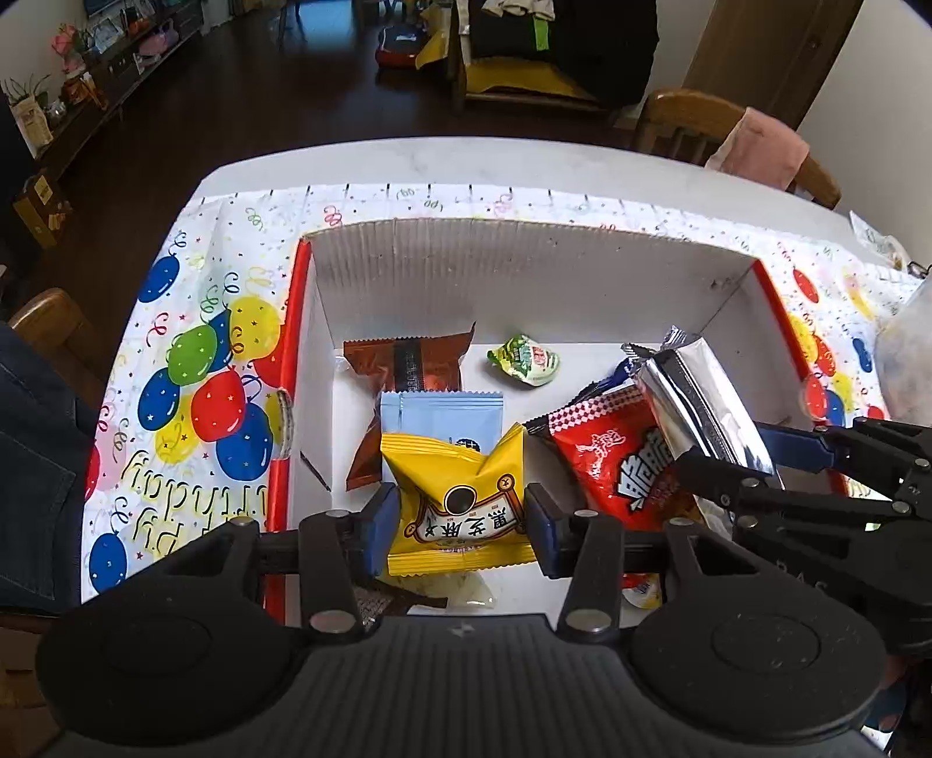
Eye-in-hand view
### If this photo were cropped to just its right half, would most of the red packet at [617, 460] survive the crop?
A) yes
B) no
A)

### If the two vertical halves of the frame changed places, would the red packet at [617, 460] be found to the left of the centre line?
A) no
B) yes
B)

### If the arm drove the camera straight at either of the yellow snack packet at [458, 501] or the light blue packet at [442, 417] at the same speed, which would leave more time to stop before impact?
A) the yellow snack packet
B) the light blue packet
B)

